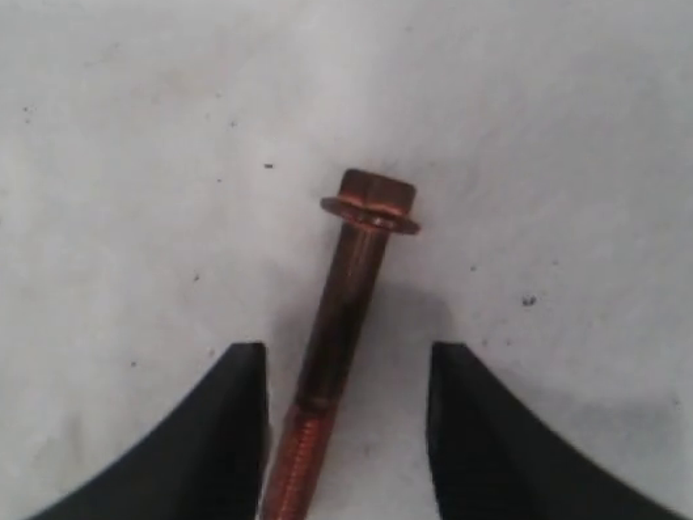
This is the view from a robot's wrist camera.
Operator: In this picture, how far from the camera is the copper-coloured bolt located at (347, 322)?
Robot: Maybe 13.0 cm.
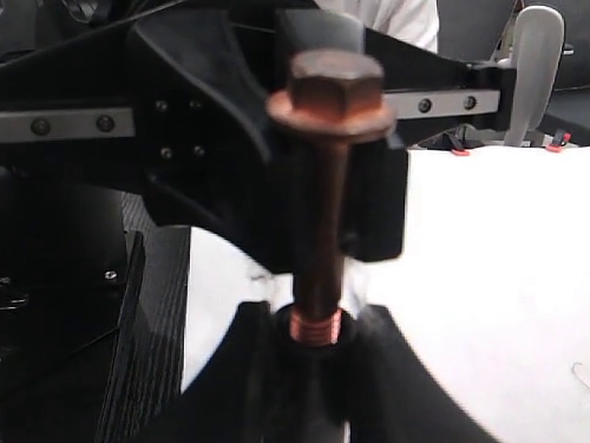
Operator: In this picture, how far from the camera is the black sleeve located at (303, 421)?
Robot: Maybe 11.0 cm.
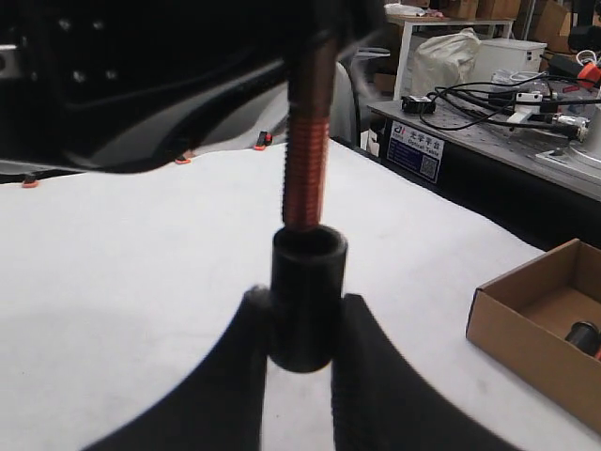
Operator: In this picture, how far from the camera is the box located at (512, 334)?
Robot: Maybe 32.9 cm.
